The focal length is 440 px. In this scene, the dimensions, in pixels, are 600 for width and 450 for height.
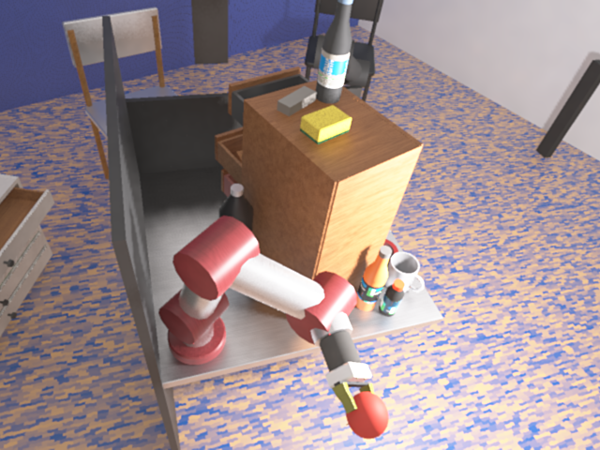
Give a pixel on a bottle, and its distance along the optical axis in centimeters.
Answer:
(392, 298), 117.3 centimeters

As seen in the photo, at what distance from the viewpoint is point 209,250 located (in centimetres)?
75.5

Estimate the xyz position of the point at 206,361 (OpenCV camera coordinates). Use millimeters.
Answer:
(-228, 333, 1068)

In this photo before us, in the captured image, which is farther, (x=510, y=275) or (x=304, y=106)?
(x=510, y=275)

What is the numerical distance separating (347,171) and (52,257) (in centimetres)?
172.2

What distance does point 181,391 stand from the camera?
167.3 cm

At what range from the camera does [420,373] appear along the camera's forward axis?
1848mm

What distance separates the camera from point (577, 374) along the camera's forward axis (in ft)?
6.360

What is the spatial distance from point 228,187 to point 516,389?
4.869 ft

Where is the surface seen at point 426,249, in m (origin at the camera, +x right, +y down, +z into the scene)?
(0.670, 0.132, 2.344)

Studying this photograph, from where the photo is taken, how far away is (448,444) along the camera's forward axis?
5.453 ft

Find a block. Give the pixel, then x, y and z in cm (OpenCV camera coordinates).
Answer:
(296,100), at (-0.8, -27.3, 96.3)

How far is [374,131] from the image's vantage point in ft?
3.137

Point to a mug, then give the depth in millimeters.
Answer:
[405, 266], 1322 millimeters

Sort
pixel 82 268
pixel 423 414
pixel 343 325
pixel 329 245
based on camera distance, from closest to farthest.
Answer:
pixel 343 325 → pixel 329 245 → pixel 423 414 → pixel 82 268

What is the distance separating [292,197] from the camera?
97.3cm

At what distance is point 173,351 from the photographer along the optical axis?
1051 millimetres

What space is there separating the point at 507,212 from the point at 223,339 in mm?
2141

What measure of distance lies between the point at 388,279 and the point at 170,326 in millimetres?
628

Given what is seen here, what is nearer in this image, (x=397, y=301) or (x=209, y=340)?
(x=209, y=340)
